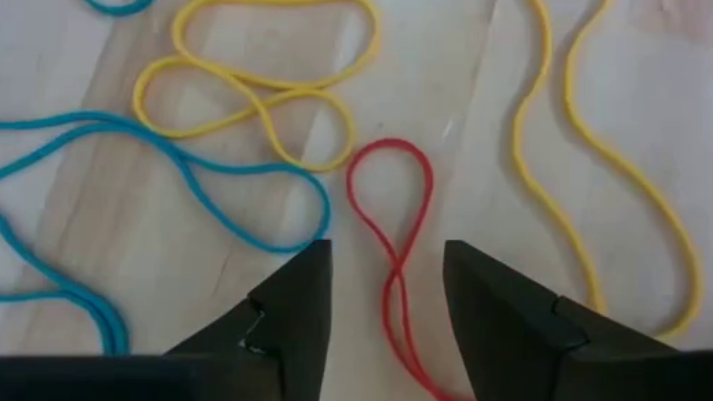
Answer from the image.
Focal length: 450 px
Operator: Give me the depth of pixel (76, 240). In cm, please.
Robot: Approximately 13.8 centimetres
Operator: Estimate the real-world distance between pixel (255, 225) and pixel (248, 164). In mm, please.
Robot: Approximately 19 millimetres
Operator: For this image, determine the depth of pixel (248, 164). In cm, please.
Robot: Approximately 14.1 centimetres
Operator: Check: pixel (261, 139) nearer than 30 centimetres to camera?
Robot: Yes
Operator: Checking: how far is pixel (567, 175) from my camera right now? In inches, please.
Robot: Approximately 5.5 inches
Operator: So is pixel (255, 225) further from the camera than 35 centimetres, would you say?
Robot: No
